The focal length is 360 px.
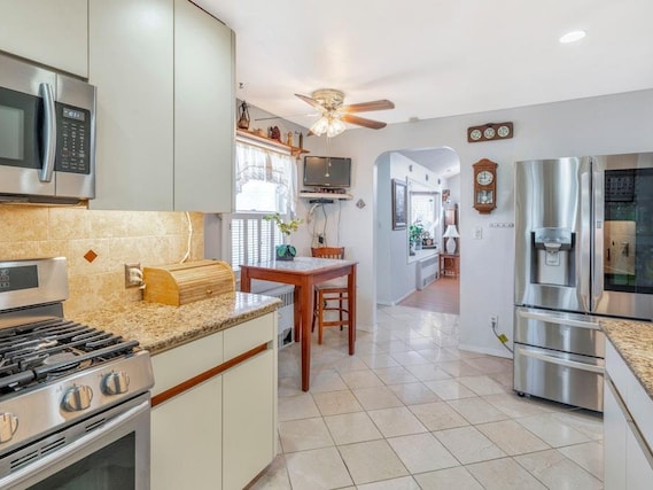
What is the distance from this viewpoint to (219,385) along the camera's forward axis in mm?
1534

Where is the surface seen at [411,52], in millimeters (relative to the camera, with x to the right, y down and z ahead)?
(544, -1236, 2344)

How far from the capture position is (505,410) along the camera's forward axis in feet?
8.62

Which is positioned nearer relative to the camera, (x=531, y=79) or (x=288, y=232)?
(x=531, y=79)

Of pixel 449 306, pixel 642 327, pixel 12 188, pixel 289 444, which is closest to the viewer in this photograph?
pixel 12 188

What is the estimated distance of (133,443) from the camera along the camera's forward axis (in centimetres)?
110

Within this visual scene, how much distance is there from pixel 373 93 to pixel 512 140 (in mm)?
1470

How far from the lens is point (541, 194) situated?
268 centimetres

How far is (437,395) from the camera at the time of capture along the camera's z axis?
283cm

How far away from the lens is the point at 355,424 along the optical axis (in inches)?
95.4

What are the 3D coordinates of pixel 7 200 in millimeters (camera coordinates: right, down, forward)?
(-1015, -143, 1149)

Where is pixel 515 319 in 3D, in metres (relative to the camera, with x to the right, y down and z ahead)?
(1.46, 0.58, 2.84)

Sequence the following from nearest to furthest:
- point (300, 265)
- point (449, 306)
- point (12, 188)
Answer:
point (12, 188) → point (300, 265) → point (449, 306)

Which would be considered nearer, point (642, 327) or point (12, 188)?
point (12, 188)

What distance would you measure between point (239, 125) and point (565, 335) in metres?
2.92

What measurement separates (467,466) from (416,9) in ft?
8.05

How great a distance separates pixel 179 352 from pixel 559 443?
2.30 m

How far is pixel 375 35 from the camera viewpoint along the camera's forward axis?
2.13 m

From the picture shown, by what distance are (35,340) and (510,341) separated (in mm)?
3697

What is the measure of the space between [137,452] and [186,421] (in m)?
0.28

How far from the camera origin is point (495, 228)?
363 centimetres

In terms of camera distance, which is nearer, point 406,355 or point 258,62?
point 258,62

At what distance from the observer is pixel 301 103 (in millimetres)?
3388
